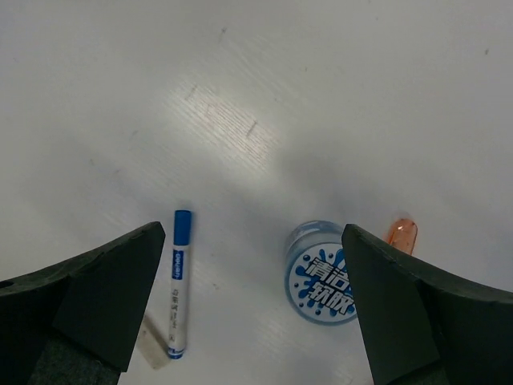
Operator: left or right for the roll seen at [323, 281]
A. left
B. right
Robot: B
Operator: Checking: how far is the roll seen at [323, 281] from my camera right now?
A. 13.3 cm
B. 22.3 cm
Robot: B
